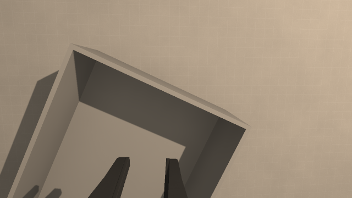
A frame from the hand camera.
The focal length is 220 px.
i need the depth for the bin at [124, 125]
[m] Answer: 0.225 m
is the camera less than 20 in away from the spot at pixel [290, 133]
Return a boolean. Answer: true
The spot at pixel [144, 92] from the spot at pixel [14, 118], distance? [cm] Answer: 13.3 cm
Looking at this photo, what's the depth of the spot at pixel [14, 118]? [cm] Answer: 21.8 cm
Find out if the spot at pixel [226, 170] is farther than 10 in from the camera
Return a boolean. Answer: false
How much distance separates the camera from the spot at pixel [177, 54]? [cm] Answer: 22.1 cm
